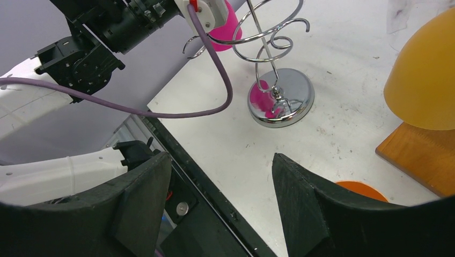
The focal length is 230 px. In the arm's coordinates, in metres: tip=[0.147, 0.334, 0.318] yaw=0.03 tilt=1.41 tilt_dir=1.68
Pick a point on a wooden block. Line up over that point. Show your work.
Wooden block: at (417, 149)
Spot straight below the gripper: (304, 221)
Offset right in the image ≈ 0.188 m
Offset up in the image ≈ 0.088 m
Image right, in the arm's axes = (cos(yaw), sin(yaw)) = (cos(0.03), sin(0.03)) = (1.000, 0.030)
Image up, in the arm's axes = (-sin(yaw), cos(yaw)) = (-0.030, 1.000)
Move = offset right × image right + offset up × image up = 0.188 × (1.000, 0.030) + 0.088 × (-0.030, 1.000) = (0.185, 0.094) m
New position = tip + move = (0.147, 0.334) + (0.185, 0.094) = (0.332, 0.428) m
Distance to move = √(0.185² + 0.094²) = 0.208 m
Lined up before moving (within 0.02 m)? 0.208 ≥ 0.02, so no
